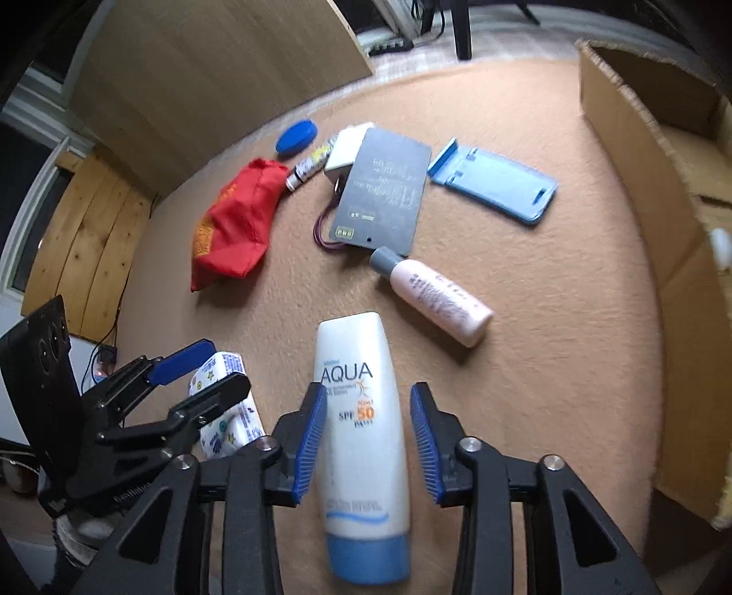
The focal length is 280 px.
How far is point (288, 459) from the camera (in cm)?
7.2
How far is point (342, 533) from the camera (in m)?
0.102
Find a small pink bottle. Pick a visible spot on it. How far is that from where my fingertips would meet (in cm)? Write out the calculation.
Where the fingertips would meet: at (369, 394), depth ≈ 12.9 cm
Small pink bottle: at (461, 315), depth ≈ 11.8 cm
Ahead = object depth - fingertip depth = 11.8 - 12.9 = -1.1 cm
Right of the fingertips ≈ 4.0 cm
Down from the fingertips ≈ -3.7 cm
Straight-line distance = sqrt(ahead^2 + right^2 + down^2) = sqrt((-1.1)^2 + 4.0^2 + (-3.7)^2) = 5.6 cm
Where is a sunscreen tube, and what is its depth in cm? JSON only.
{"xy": [362, 457], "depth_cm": 11.4}
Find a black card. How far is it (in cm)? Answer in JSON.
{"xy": [377, 211], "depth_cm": 16.6}
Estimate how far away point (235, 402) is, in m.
0.151
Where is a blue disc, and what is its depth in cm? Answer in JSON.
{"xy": [296, 139], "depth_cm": 24.4}
